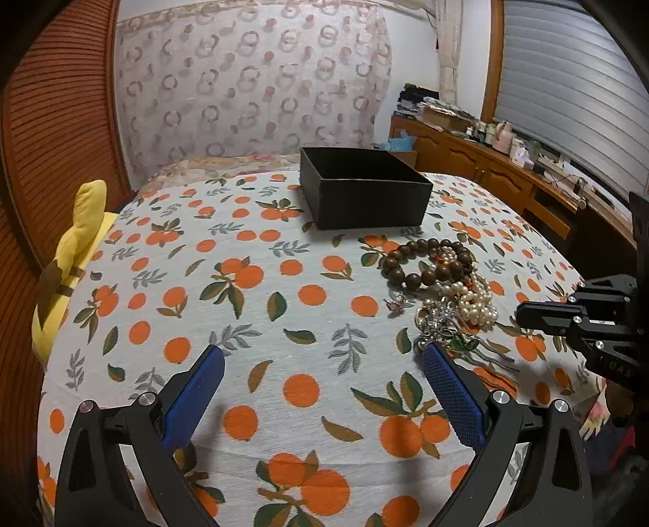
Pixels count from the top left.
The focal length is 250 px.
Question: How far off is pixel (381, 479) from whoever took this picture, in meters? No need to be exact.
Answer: Approx. 0.10 m

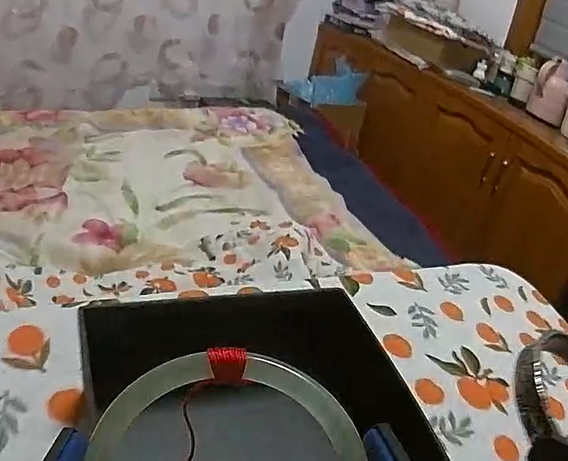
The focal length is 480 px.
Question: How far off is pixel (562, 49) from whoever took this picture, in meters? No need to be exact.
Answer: Approx. 1.61 m

